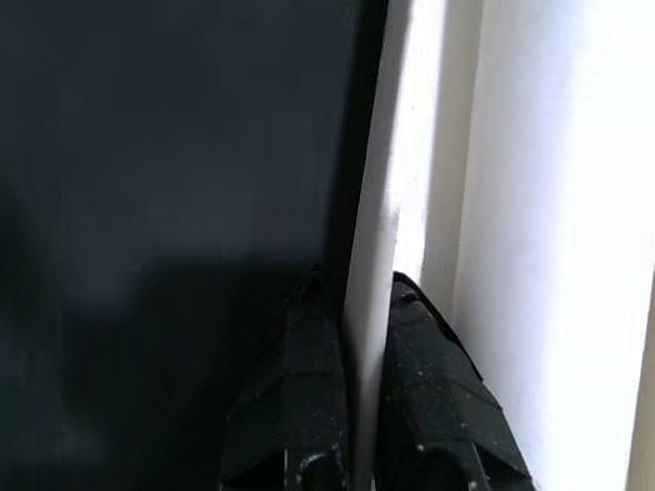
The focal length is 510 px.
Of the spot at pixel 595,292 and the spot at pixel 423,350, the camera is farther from the spot at pixel 595,292.
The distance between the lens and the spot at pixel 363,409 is 7.2 centimeters.
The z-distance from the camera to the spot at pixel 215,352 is 11.2 centimeters.
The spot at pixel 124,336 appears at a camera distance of 11.1 centimeters.
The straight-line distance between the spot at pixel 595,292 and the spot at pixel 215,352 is 7.8 centimeters.
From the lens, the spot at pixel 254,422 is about 6.2 centimeters away.
